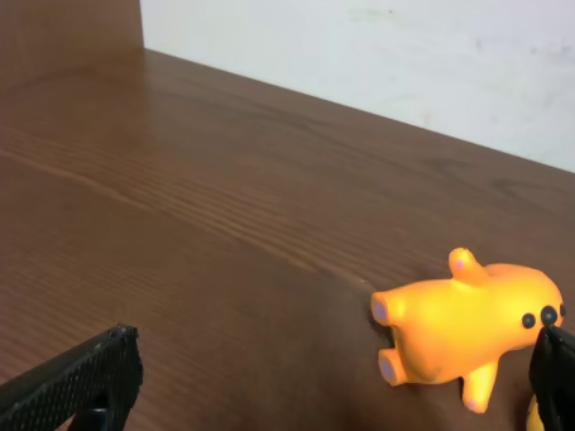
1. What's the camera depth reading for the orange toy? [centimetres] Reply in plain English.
The distance between the lens and the orange toy is 24.5 cm.
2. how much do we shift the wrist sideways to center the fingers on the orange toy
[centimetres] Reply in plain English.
The left/right gap between the gripper fingers and the orange toy measures 8.2 cm right.
